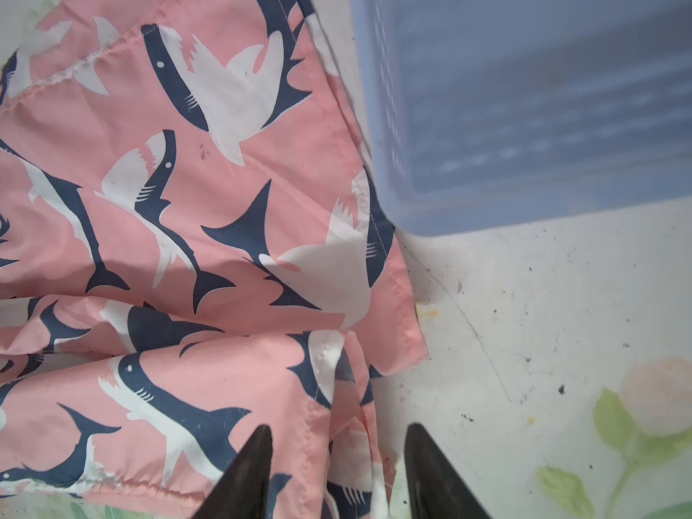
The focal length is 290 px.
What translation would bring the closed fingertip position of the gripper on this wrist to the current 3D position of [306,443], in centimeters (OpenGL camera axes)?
(-1.7, -3.2, -5.0)

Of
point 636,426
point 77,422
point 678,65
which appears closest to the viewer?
point 678,65

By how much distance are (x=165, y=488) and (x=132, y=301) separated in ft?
0.465

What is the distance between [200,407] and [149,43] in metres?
0.243

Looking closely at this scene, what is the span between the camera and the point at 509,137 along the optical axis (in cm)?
16.7

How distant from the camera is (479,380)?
193mm

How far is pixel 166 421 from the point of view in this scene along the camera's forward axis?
0.188 m

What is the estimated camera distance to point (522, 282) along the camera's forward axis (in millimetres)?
179

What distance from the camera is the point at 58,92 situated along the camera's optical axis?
0.790ft

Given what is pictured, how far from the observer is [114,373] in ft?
0.613

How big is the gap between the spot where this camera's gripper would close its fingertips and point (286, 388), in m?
0.069

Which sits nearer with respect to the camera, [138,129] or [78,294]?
[138,129]

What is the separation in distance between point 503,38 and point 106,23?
276 mm

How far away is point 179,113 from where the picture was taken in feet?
0.714

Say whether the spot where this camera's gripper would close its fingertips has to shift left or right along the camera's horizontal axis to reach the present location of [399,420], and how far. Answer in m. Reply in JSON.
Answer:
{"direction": "right", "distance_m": 0.042}

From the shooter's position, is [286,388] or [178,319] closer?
[286,388]

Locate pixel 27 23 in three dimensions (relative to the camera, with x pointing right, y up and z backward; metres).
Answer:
(-0.258, 0.179, -0.239)

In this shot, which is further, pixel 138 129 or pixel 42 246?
pixel 42 246

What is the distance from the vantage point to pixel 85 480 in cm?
22.0

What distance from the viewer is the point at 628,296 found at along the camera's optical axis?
0.548 ft

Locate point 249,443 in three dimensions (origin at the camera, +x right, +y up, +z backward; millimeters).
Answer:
(-27, -49, -79)

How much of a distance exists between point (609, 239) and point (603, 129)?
0.055 metres

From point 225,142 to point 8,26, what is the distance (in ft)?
0.723

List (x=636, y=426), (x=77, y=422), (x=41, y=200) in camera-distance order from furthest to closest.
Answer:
(x=41, y=200) → (x=77, y=422) → (x=636, y=426)

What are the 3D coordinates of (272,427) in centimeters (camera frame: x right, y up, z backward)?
(-4.1, -8.7, -15.6)

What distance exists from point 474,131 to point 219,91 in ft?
0.566

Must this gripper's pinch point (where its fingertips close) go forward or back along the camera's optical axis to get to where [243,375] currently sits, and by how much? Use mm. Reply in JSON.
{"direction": "forward", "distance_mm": 71}
